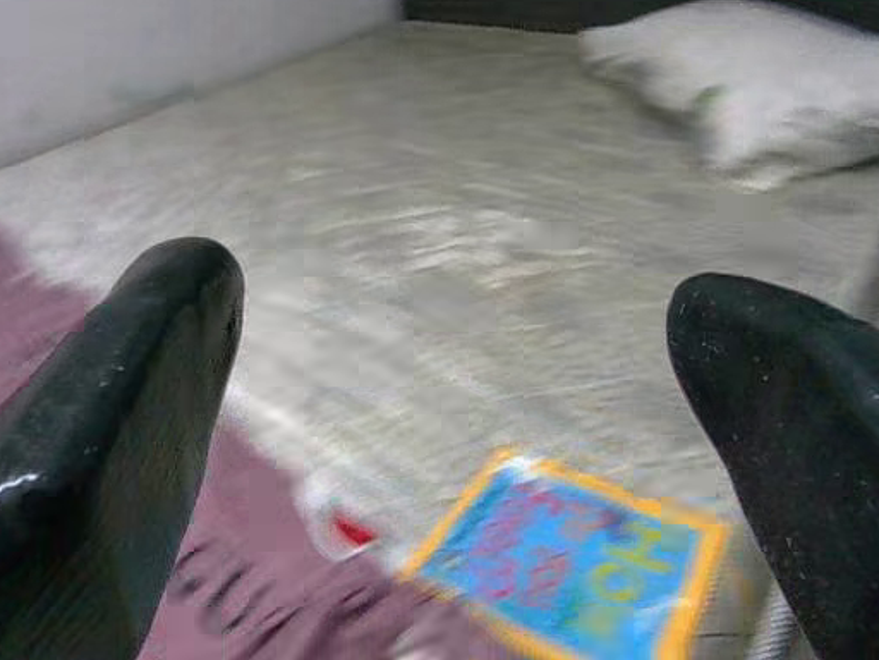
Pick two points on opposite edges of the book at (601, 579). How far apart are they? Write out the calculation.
Actual size ≈ 19.1 cm
Endpoints: (436, 525), (705, 614)
Size in pixels = √((705 - 436)² + (614 - 525)²) = 283 px
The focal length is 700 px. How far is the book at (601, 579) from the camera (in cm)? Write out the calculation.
Depth = focal length · actual size / size in pixels = 700 · 19.1 / 283 = 47.2 cm
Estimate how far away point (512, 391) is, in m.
0.65
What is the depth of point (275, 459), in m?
0.60
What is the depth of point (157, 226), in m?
1.01
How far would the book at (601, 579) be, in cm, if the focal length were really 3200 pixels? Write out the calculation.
Depth = focal length · actual size / size in pixels = 3200 · 19.1 / 283 = 216.0 cm
